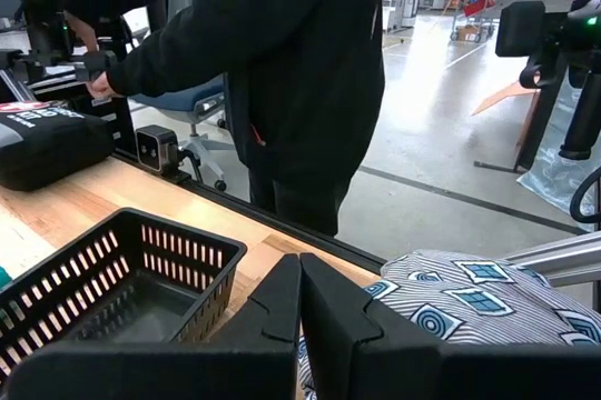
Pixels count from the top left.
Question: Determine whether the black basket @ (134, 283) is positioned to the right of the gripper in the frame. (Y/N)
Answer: N.

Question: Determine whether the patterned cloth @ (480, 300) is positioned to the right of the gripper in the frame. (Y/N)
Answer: Y.

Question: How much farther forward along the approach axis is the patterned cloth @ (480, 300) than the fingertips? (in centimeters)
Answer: 5.3 cm.

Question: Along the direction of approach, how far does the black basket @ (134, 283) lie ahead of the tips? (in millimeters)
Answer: 143 mm.

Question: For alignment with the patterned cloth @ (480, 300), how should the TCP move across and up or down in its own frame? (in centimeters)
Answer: Right: 9.5 cm, down: 5.0 cm.

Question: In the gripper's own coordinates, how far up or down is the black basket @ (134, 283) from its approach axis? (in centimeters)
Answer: Down: 9.8 cm.

